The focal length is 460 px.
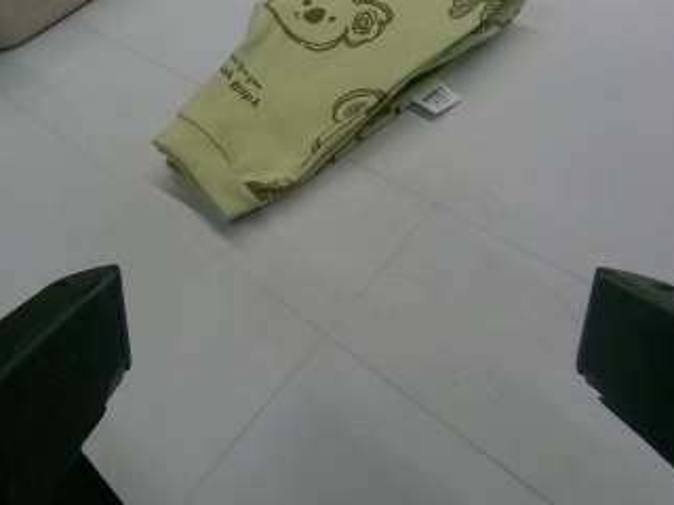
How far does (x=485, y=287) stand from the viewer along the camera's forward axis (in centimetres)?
22.0

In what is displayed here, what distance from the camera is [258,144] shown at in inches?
10.05

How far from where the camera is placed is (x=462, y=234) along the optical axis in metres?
0.236

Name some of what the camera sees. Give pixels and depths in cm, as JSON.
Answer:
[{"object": "garment", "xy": [327, 85], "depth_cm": 26.9}, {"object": "small white label", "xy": [434, 97], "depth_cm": 28.2}]

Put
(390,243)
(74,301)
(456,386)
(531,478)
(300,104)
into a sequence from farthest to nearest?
1. (300,104)
2. (390,243)
3. (456,386)
4. (531,478)
5. (74,301)

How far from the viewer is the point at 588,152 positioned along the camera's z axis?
0.256 meters

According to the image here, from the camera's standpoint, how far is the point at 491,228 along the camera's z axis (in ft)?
0.776

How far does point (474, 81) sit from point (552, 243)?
125 millimetres

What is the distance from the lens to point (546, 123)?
10.63 inches

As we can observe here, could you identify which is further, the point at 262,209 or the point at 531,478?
the point at 262,209

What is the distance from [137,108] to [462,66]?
0.736 feet

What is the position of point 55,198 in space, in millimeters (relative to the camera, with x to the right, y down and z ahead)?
(-178, -34, 278)

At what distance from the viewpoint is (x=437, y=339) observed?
8.22 inches

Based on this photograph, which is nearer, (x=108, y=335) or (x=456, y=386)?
(x=108, y=335)

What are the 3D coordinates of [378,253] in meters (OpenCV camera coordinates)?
(0.020, 0.001, 0.235)

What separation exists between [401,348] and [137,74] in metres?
0.285

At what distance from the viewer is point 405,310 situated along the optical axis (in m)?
0.218

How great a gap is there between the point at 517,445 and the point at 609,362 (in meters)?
0.112
